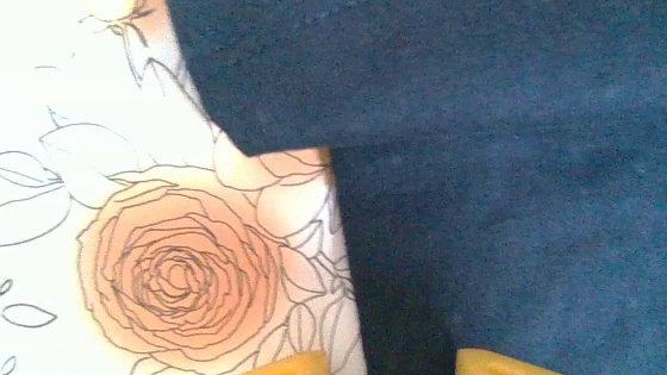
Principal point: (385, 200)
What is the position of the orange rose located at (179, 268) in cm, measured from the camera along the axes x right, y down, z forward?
[-4.0, 1.3, 8.9]
